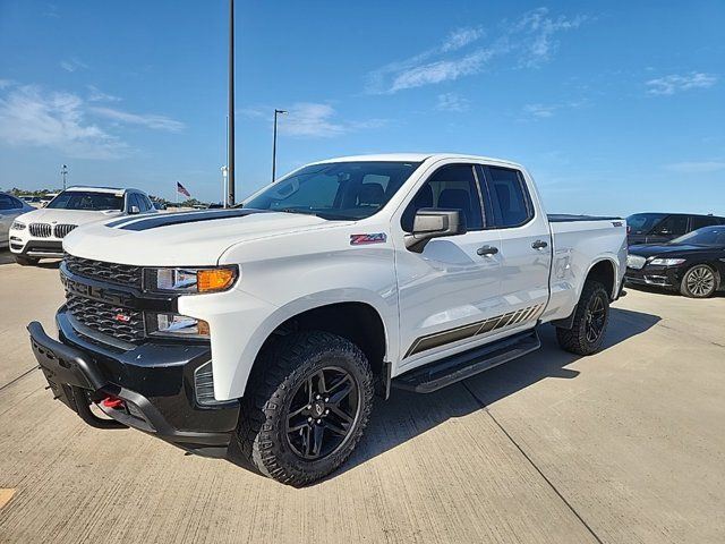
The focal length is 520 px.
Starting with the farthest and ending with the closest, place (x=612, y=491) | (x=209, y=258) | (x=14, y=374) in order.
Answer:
(x=14, y=374)
(x=612, y=491)
(x=209, y=258)

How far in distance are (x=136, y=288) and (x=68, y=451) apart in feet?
4.56

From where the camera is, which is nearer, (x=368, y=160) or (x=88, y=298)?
(x=88, y=298)

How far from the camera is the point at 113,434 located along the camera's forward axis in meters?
3.38

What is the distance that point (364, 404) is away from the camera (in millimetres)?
3068

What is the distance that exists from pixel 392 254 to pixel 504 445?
4.86 feet

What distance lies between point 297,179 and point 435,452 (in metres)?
2.30

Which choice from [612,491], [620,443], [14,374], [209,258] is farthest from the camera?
[14,374]

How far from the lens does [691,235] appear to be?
10961 millimetres

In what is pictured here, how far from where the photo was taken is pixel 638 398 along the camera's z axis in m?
4.34

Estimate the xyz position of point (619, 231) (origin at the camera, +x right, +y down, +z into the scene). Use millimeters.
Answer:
(2829, -443, 5754)

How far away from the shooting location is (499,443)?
343 centimetres

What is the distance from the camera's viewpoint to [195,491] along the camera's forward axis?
2.77 metres

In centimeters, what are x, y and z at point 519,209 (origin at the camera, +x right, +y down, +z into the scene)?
(134, -54, 445)

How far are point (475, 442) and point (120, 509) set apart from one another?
212 centimetres

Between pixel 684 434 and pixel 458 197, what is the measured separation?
2.31 meters

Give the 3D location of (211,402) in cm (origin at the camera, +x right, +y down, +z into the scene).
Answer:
(-69, 60, 239)

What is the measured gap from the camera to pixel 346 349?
2.91m

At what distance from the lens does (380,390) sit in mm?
4070

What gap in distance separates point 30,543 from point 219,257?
4.93 ft

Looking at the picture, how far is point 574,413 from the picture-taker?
13.1 ft

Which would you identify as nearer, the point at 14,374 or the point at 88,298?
the point at 88,298

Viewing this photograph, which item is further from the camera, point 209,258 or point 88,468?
point 88,468
